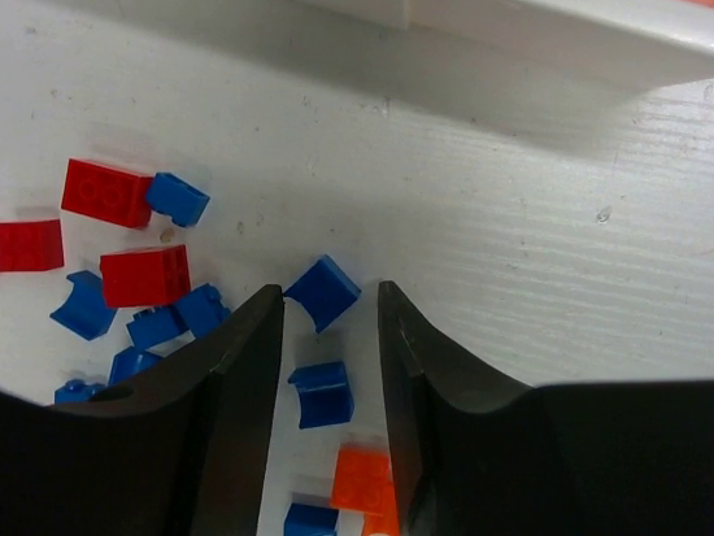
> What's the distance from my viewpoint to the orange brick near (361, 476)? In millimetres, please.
around 154 mm
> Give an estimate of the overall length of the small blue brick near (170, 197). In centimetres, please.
around 1.7 cm
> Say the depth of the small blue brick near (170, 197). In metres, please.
around 0.153 m
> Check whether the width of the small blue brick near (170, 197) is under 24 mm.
yes
